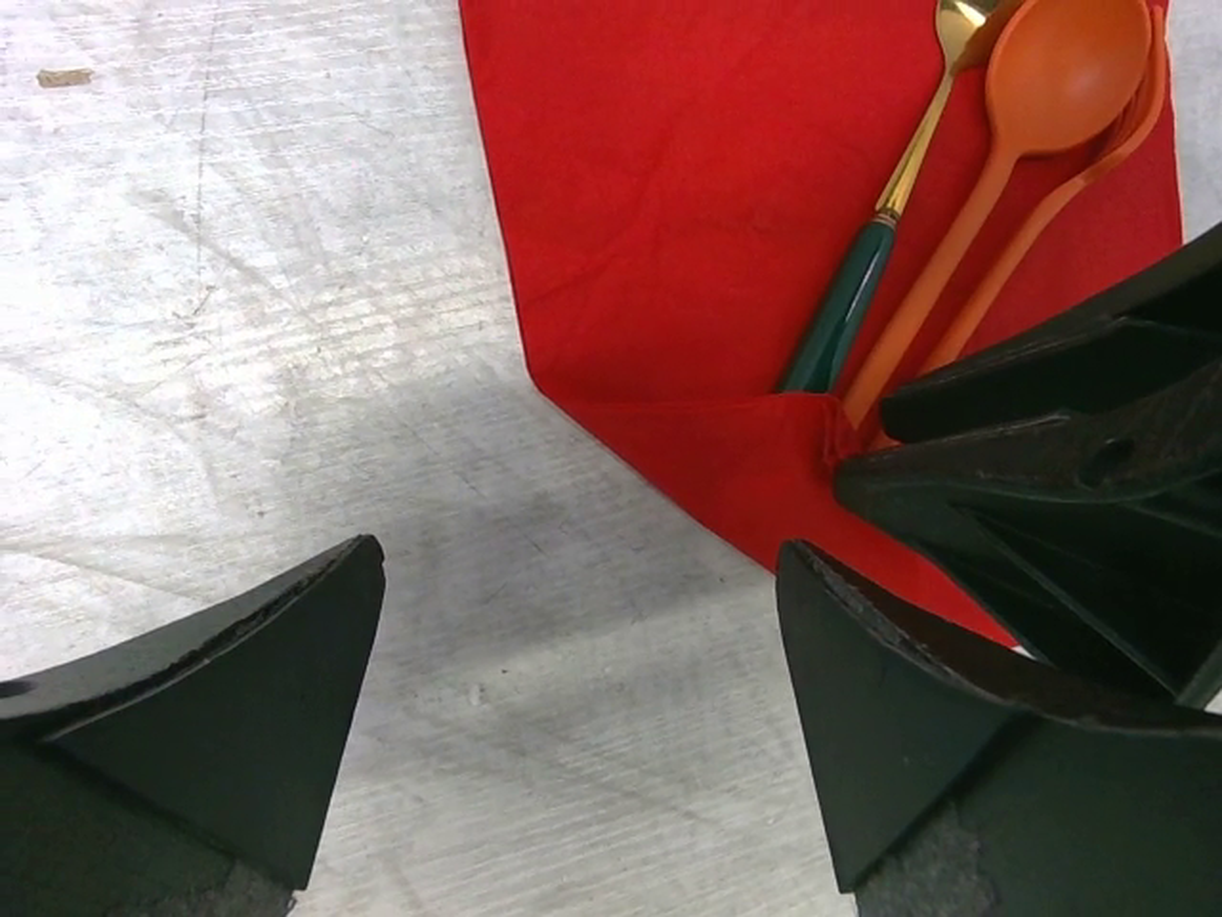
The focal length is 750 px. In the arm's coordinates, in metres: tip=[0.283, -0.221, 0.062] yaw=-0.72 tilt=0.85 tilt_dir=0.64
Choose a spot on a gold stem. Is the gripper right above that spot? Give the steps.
Gold stem: at (892, 201)
Spot straight below the gripper: (548, 521)
Offset right in the image ≈ 0.089 m
Offset up in the image ≈ 0.085 m
Image right, in the arm's axes = (cos(yaw), sin(yaw)) = (cos(-0.72), sin(-0.72)) = (0.752, -0.659)
Image up, in the arm's axes = (-sin(yaw), cos(yaw)) = (0.659, 0.752)
Move = offset right × image right + offset up × image up = 0.089 × (0.752, -0.659) + 0.085 × (0.659, 0.752) = (0.123, 0.005) m
Target = tip + move = (0.283, -0.221) + (0.123, 0.005) = (0.406, -0.216) m
Length of the move = √(0.123² + 0.005²) = 0.123 m
Lined up (within 0.02 m)? 0.123 ≥ 0.02, so no
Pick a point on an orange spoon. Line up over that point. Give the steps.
Orange spoon: at (1066, 65)
Spot straight below the gripper: (548, 521)
Offset right in the image ≈ 0.136 m
Offset up in the image ≈ 0.122 m
Image right, in the arm's axes = (cos(yaw), sin(yaw)) = (cos(-0.72), sin(-0.72)) = (0.752, -0.659)
Image up, in the arm's axes = (-sin(yaw), cos(yaw)) = (0.659, 0.752)
Move = offset right × image right + offset up × image up = 0.136 × (0.752, -0.659) + 0.122 × (0.659, 0.752) = (0.183, 0.002) m
Target = tip + move = (0.283, -0.221) + (0.183, 0.002) = (0.466, -0.219) m
Length of the move = √(0.183² + 0.002²) = 0.183 m
Lined up before moving (within 0.02 m)? 0.183 ≥ 0.02, so no
